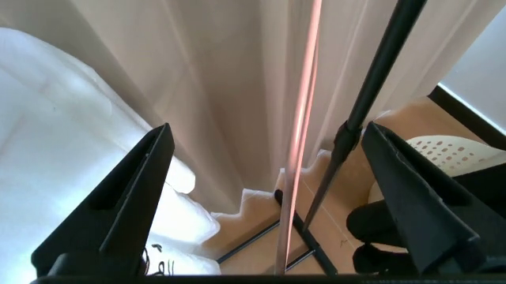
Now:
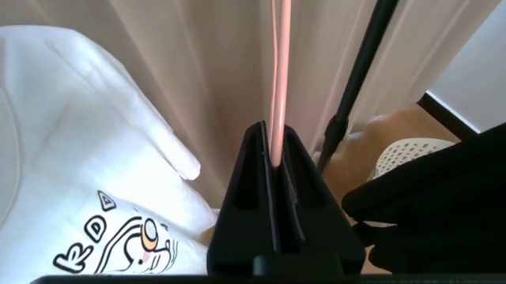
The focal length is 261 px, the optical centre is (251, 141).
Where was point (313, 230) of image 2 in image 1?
on the gripper
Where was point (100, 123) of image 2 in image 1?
[65, 142]
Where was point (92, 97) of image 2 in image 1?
[51, 112]
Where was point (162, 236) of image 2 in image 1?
[155, 259]
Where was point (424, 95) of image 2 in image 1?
[436, 87]
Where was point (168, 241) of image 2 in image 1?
[161, 263]
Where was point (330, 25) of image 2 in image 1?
[337, 16]
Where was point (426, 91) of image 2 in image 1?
[438, 83]
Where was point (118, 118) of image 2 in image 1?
[89, 134]
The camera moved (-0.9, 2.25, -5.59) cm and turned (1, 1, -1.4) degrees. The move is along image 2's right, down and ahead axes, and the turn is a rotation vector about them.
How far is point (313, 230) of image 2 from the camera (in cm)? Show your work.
Match in image 1: it moves with the camera, so can't triangulate
Depth ≈ 7.8 cm
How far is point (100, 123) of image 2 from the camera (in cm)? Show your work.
Match in image 1: (65, 142)
Lens distortion: small
With the camera's turn undone = (65, 142) rotated by (-1, -1, 1.4) degrees = (58, 142)
Shift in x = 58 - 100 = -42 px
Pixels from centre = 58 - 251 = -193 px
Depth = (focal length * move right - pixels from centre * move ahead) / shift = (261 * (-0.9) - (-193) * (-5.59)) / (-42) = (-234.9 - 1078.87) / (-42) = -1313.77 / (-42) = 31.3 cm
